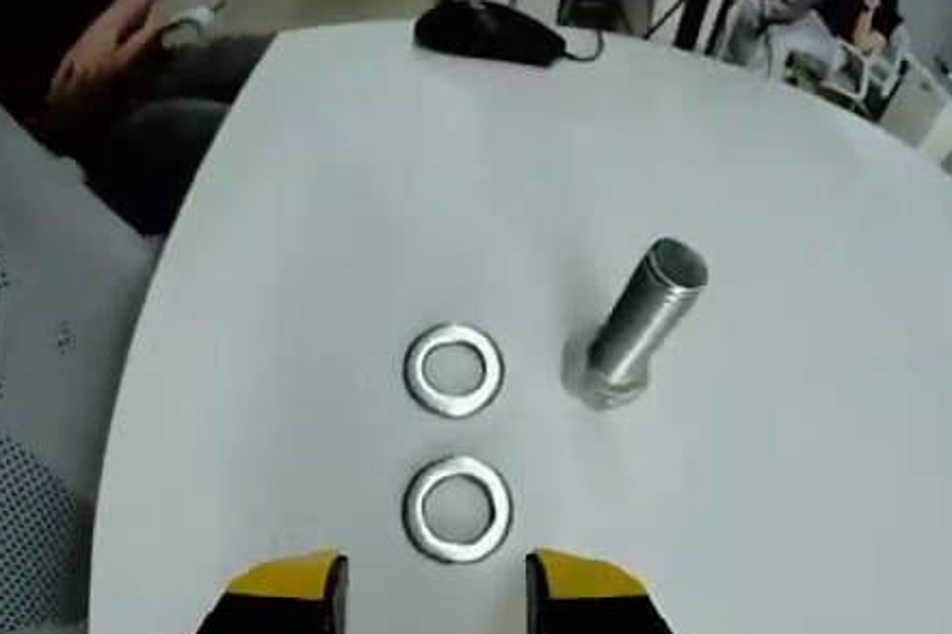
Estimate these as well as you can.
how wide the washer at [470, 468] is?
3.5 centimetres
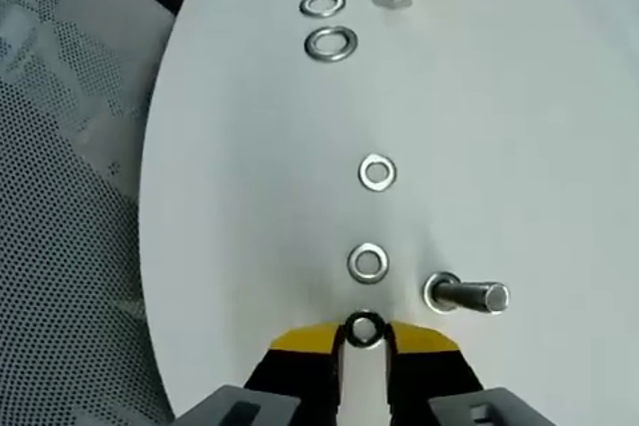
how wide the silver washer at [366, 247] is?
1.9 centimetres
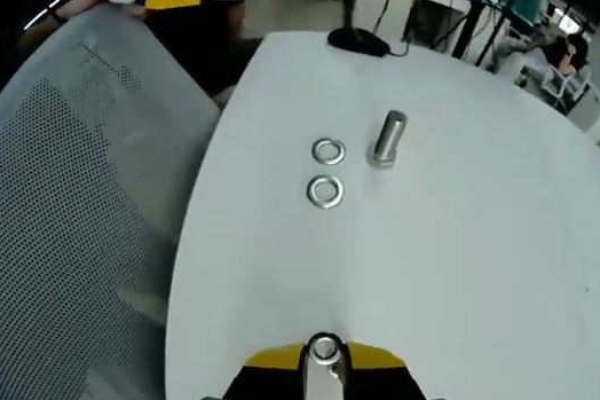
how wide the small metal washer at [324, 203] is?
3.6 centimetres
